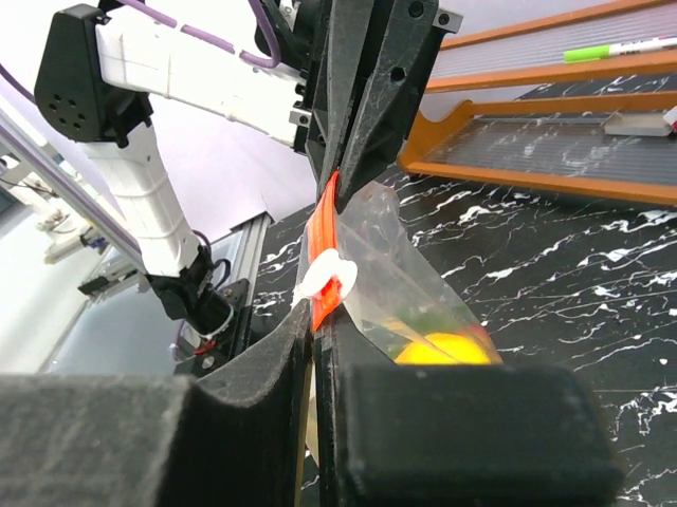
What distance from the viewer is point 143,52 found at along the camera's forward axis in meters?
0.339

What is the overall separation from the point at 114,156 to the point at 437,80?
389mm

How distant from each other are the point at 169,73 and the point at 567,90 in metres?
0.613

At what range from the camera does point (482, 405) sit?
32 millimetres

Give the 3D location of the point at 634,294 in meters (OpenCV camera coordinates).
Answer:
(0.260, 0.033, 0.363)

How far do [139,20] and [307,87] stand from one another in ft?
0.598

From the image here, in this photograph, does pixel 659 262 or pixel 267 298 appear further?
pixel 267 298

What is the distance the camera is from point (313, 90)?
26.8 centimetres

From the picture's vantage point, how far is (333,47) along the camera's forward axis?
21.6 centimetres

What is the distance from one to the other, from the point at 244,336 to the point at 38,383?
59.5cm

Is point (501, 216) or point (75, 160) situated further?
point (75, 160)

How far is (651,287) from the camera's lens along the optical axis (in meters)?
0.360

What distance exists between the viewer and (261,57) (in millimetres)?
339

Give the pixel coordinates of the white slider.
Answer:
(329, 277)

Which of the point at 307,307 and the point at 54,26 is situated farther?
the point at 54,26

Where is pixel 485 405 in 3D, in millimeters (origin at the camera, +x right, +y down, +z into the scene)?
(11, 12, 32)

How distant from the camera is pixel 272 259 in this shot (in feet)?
2.415

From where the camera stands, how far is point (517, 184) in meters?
0.525
